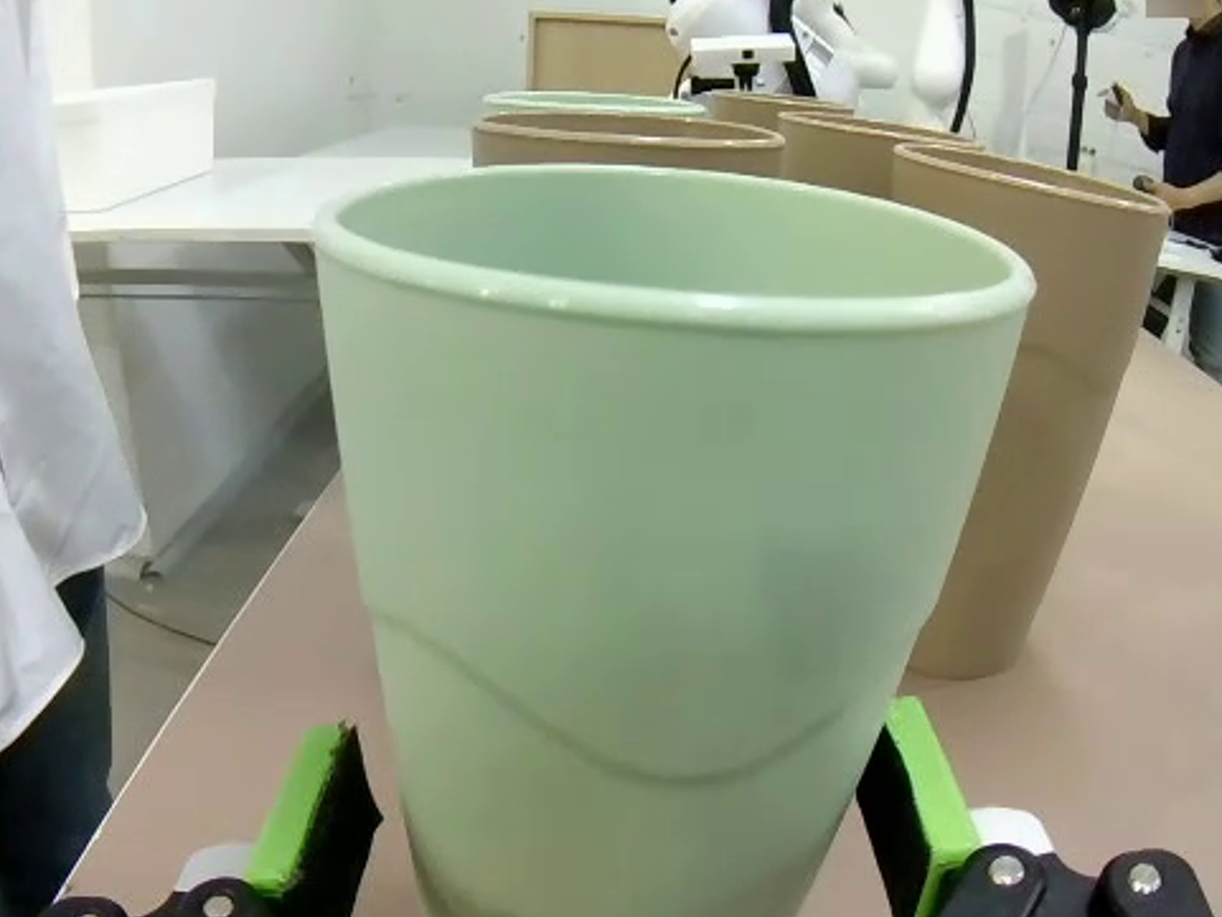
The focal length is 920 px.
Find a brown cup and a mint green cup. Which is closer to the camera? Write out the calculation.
Brown cup: pixel (1086, 232), depth ≈ 19.6 cm
Mint green cup: pixel (666, 417), depth ≈ 6.5 cm
Comparison: 6.5 < 19.6
Answer: mint green cup
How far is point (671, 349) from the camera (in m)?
0.062
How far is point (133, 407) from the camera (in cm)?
182.6
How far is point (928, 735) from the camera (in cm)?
11.5
